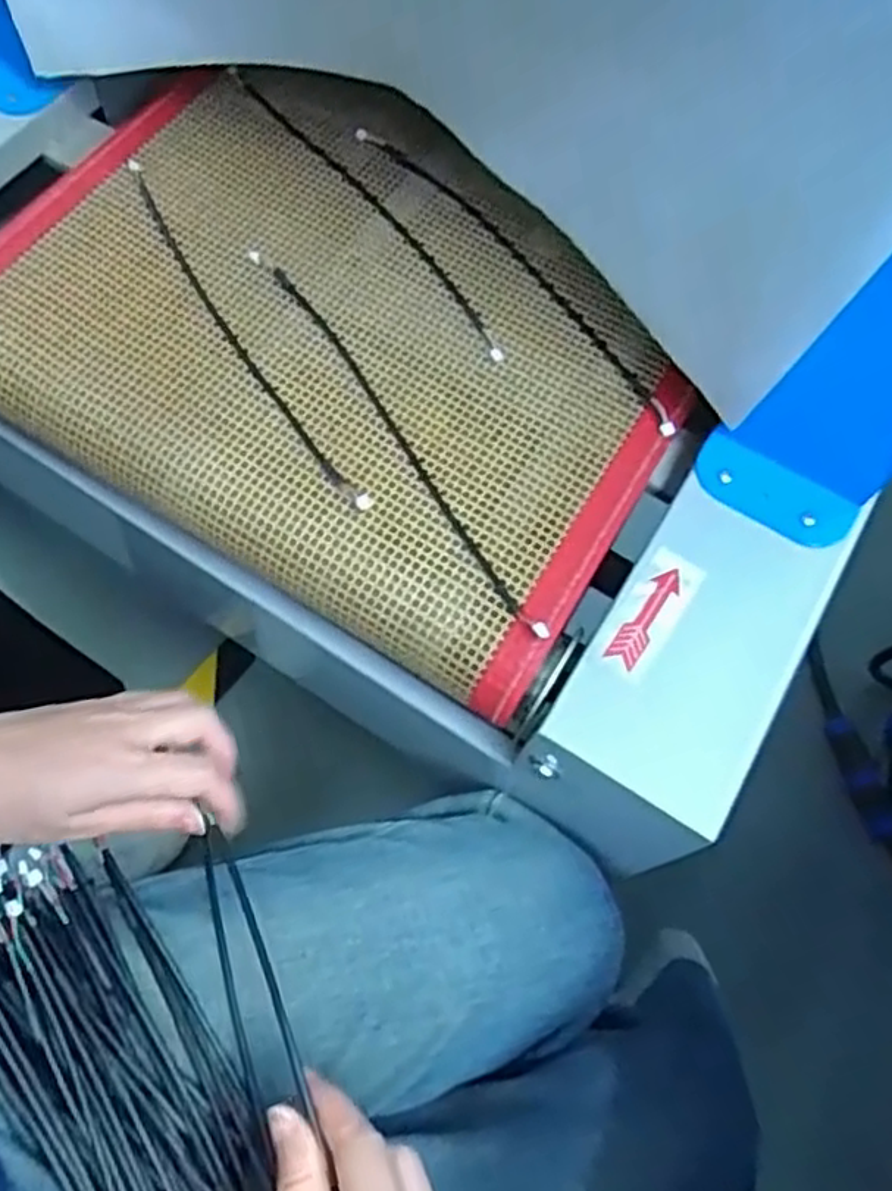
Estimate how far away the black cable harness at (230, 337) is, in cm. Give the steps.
Opposite edges: (127, 169), (364, 510)
Physical size ≈ 23.4 cm
Apparent size = √((364 − 127)² + (510 − 169)²) = 415 px
Focal length ≈ 900 px
Distance = focal length × physical size / apparent size = 900 × 23.4 / 415 = 50.7 cm
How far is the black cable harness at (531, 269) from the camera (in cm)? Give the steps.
Opposite edges: (361, 128), (678, 434)
Physical size ≈ 26.3 cm
Apparent size = √((678 − 361)² + (434 − 128)²) = 441 px
Distance = focal length × physical size / apparent size = 900 × 26.3 / 441 = 53.7 cm
